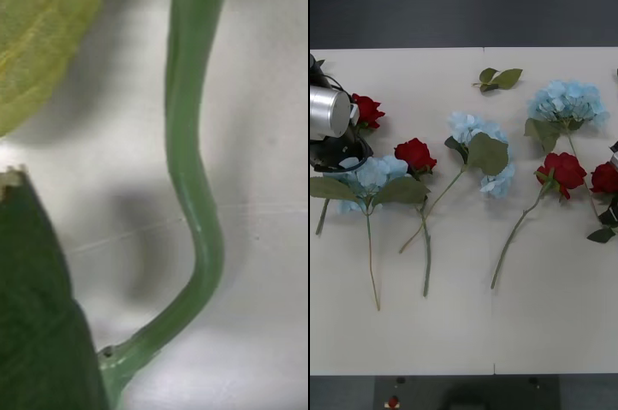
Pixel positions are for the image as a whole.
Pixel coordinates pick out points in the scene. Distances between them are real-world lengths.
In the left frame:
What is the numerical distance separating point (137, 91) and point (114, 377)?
0.054m

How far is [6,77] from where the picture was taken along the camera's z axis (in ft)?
0.270

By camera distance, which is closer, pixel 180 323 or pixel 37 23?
pixel 37 23

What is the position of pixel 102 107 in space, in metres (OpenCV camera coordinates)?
(-0.008, -0.016, 0.092)

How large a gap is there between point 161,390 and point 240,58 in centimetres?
6.5

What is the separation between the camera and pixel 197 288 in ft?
0.334

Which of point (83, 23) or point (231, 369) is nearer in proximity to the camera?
point (83, 23)

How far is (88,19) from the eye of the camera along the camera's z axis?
0.080 m

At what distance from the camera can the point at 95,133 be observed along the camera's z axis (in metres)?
0.094

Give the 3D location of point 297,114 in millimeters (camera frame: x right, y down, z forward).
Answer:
(23, -14, 88)

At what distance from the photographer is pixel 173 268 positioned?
0.102 metres

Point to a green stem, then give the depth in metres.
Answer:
(191, 117), 0.090 metres

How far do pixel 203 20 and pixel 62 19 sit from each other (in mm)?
21

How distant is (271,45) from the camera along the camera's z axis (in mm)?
84

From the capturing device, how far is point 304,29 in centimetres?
8.2

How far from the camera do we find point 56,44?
3.17 inches

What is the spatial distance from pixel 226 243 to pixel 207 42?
0.035m
